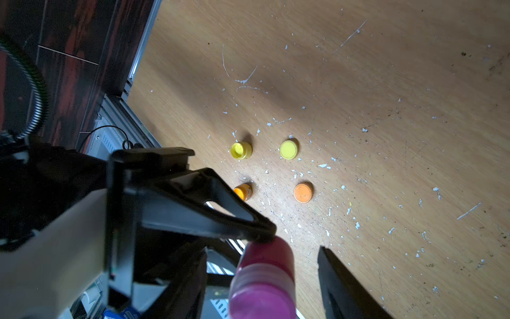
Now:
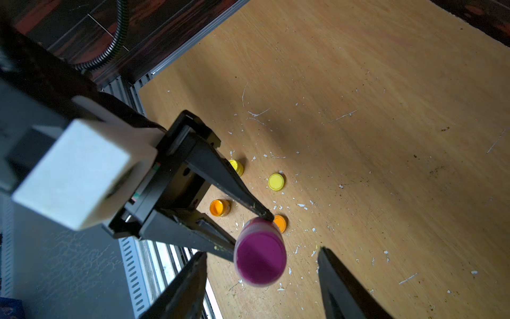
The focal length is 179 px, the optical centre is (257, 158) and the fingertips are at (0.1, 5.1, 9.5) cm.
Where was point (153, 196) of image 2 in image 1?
[127, 267]
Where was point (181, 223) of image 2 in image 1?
[166, 284]
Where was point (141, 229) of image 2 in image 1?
[132, 301]
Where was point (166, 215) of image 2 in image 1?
[148, 282]
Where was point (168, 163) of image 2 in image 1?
[125, 229]
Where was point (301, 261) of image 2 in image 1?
[337, 221]
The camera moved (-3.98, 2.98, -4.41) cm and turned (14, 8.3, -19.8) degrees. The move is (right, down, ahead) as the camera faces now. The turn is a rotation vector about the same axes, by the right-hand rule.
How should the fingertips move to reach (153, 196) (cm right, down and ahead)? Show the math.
Same point in image 1: (127, 267)
Lens distortion: small
Without the rotation = (127, 267) rotated by (-14, -8.3, 19.8) degrees = (-1, 283)
Shift in x = -1 - 153 = -154 px
Pixels from centre = -1 - 257 = -258 px
Depth = (focal length * move right - pixels from centre * move ahead) / shift = (179 * (-3.98) - (-258) * (-4.41)) / (-154) = (-712.42 - 1137.78) / (-154) = -1850.2 / (-154) = 12.0 cm
Right of the camera: about -7.0 cm
Down from the camera: about 2.4 cm
From the fingertips = (right, down, depth) - fingertips = (-7.0, 2.4, 12.0) - (0.1, 5.1, 9.5) = (-7.1, -2.7, 2.5) cm
Would closing now pinch that exact spot? no
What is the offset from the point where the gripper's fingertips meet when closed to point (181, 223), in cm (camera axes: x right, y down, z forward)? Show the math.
Same point in image 1: (166, 284)
Lens distortion: small
Without the rotation = (166, 284) rotated by (-14, -8.3, 19.8) degrees = (41, 324)
Shift in x = 41 - 181 = -140 px
Pixels from centre = 41 - 257 = -216 px
Depth = (focal length * move right - pixels from centre * move ahead) / shift = (179 * (-3.98) - (-216) * (-4.41)) / (-140) = (-712.42 - 952.56) / (-140) = -1664.98 / (-140) = 11.9 cm
Right of the camera: about -5.1 cm
Down from the camera: about 4.1 cm
From the fingertips = (right, down, depth) - fingertips = (-5.1, 4.1, 11.9) - (0.1, 5.1, 9.5) = (-5.2, -1.0, 2.4) cm
Would closing now pinch that exact spot? no
